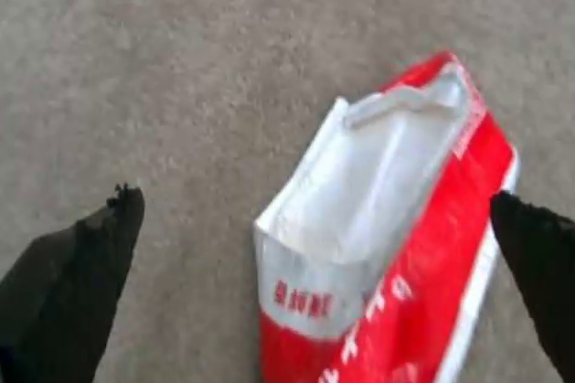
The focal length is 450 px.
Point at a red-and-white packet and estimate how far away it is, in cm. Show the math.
Location: (381, 271)
Edges: (254, 231), (482, 305)
Size in the image = √((482 - 254)² + (305 - 231)²) = 240 px
Physical size ≈ 10.2 cm
Distance = focal length · physical size / size in the image = 450 · 10.2 / 240 = 19.1 cm
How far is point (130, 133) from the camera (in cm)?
19.2
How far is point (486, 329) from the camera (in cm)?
20.6
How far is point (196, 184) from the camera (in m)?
0.193
